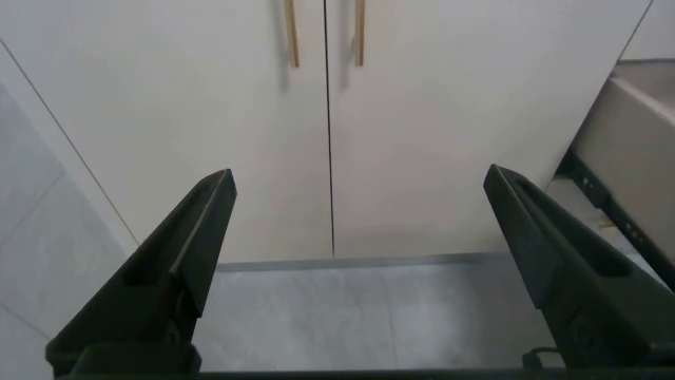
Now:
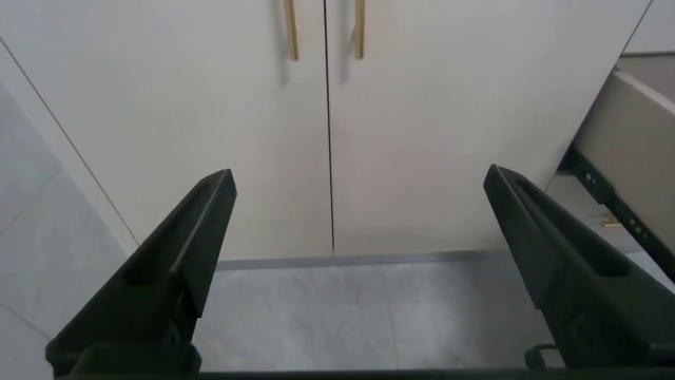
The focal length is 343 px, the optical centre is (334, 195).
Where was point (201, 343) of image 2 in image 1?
[202, 344]
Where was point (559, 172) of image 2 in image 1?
[557, 176]
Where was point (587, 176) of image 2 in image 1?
[585, 181]
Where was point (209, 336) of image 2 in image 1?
[209, 337]
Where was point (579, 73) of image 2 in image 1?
[577, 78]
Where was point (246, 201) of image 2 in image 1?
[245, 202]
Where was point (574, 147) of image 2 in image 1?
[571, 151]
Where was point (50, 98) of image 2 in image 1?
[53, 103]
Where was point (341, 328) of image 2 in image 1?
[340, 330]
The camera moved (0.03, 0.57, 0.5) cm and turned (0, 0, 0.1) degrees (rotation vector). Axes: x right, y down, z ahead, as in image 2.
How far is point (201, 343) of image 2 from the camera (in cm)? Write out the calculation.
Match in image 1: (202, 344)
Lens distortion: small
With the camera's turn undone = (202, 344) rotated by (0, 0, -0.1) degrees = (202, 344)
Parallax in x = 202 - 201 = 1 px, too small to triangulate
Depth ≈ 70.1 cm
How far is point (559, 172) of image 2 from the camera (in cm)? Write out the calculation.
Match in image 1: (557, 176)
Lens distortion: small
With the camera's turn undone = (557, 176) rotated by (0, 0, -0.1) degrees = (557, 176)
Parallax in y = 176 - 172 = 4 px, too small to triangulate
Depth ≈ 59.5 cm
